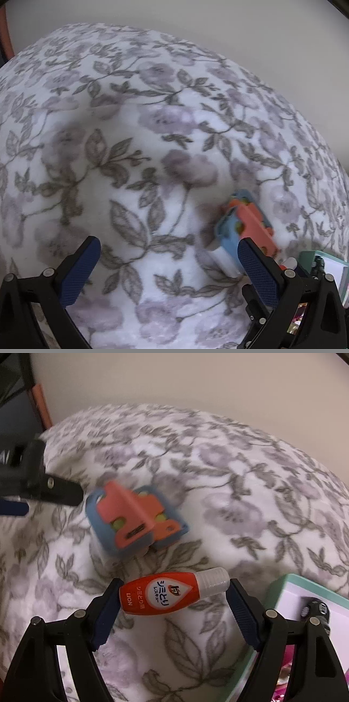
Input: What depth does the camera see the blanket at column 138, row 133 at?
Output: Close to 18.9 centimeters.
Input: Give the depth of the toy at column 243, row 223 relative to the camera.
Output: Roughly 13.1 centimeters from the viewpoint.
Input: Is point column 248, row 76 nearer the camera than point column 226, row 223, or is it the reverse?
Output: That's point column 226, row 223.
